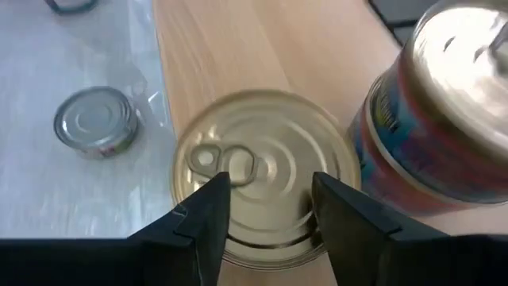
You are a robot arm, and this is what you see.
Q1. Estimate depth: the gold-lidded can at column 262, row 175.
A1. 4.9 inches.

Q2. How much left-right adjustment before the fingers are lined up with the gold-lidded can at column 262, row 175?
A2. 0.3 inches left.

